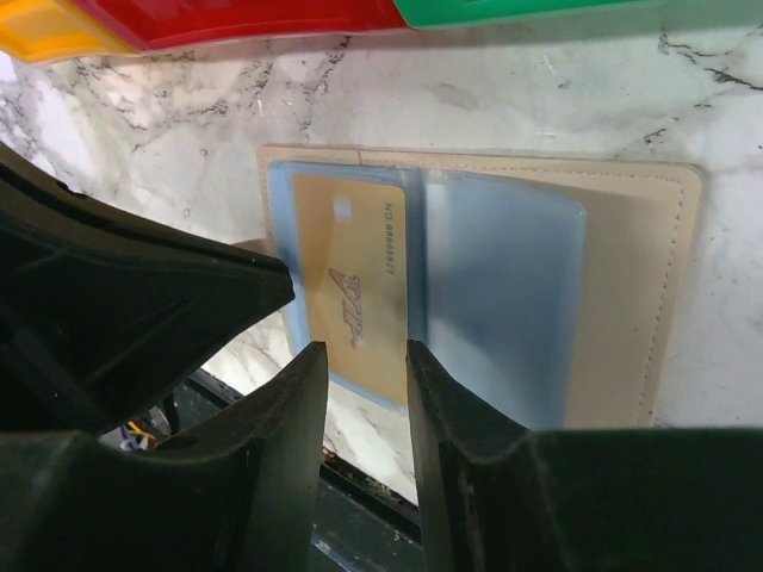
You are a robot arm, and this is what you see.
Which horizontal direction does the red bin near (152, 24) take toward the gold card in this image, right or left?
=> right
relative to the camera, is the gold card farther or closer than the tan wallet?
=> farther
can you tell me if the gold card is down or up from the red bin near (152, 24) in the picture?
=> down
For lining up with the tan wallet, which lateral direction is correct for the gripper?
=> right
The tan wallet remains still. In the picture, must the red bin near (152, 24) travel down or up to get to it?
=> down
